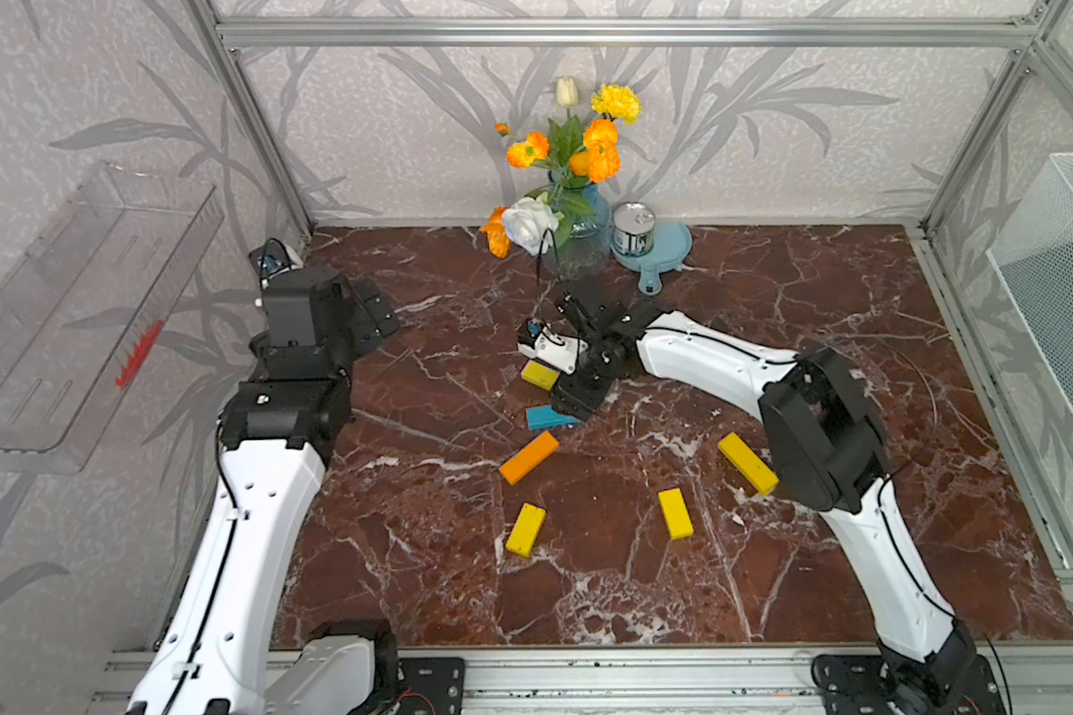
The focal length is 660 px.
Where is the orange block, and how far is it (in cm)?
(524, 461), 93.1 cm
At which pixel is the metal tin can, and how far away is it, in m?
(634, 220), 1.162 m
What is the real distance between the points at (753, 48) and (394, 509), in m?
0.850
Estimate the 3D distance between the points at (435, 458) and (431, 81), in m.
0.581
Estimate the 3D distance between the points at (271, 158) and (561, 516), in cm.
75.9
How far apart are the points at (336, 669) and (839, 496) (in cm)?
46.9
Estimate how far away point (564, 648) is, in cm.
78.8
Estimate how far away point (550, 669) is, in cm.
77.8
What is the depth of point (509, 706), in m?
0.748
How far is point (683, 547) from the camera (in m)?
0.862
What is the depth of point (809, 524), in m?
0.880
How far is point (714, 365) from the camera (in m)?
0.652
